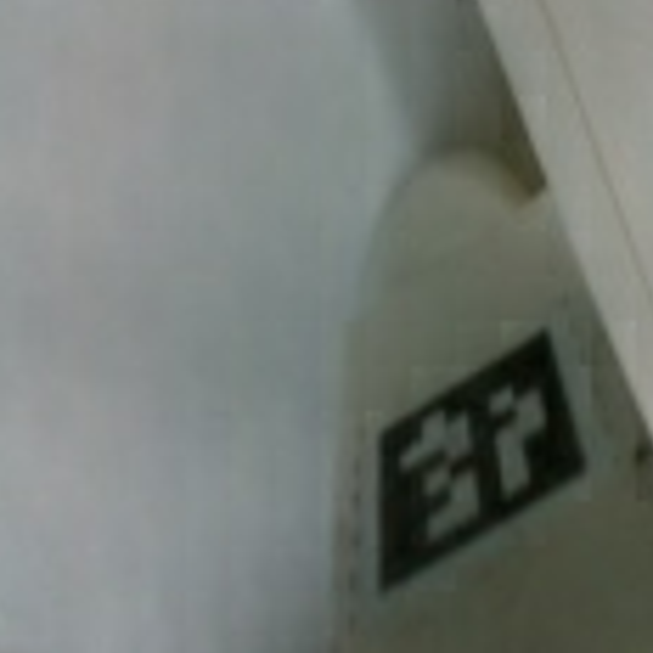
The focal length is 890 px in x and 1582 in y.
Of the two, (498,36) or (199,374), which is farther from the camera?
(199,374)

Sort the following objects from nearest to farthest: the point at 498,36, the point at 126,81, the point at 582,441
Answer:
the point at 582,441
the point at 498,36
the point at 126,81

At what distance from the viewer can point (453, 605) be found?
0.246 ft

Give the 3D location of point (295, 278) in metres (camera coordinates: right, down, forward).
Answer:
(-0.005, -0.004, 0.149)

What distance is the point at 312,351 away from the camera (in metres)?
0.152

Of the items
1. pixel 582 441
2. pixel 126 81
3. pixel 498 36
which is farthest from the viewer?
pixel 126 81

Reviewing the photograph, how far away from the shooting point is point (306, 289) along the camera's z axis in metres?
0.149

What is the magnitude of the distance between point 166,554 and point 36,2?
56 millimetres

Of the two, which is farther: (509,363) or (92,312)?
(92,312)

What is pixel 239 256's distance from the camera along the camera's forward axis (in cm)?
14.9

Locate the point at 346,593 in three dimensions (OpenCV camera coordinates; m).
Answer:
(0.002, 0.014, 0.084)

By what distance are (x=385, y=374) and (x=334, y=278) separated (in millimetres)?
40

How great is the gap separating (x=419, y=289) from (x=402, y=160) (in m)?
0.026

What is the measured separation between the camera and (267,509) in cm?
15.8

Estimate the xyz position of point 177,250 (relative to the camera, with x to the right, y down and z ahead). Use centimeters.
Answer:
(-2.4, -0.7, 14.9)

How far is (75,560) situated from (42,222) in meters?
0.034

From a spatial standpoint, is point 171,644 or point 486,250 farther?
point 171,644

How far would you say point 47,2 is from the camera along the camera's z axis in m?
0.142

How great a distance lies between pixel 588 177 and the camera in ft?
0.383

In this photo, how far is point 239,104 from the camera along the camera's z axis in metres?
0.144

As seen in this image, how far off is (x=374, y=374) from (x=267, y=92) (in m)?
0.043

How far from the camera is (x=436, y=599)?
7.7 cm
